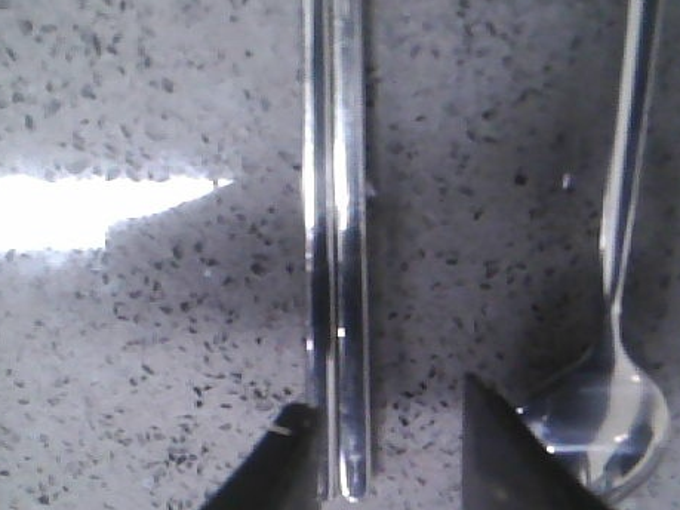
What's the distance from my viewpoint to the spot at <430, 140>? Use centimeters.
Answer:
14.0 centimeters
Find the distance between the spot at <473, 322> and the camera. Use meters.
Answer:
0.150 meters
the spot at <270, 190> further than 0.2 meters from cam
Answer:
no
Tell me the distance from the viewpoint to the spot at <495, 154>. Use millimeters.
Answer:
141 millimeters
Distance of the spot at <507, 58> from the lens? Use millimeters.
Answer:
136 millimeters
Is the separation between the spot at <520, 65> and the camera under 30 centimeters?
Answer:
yes
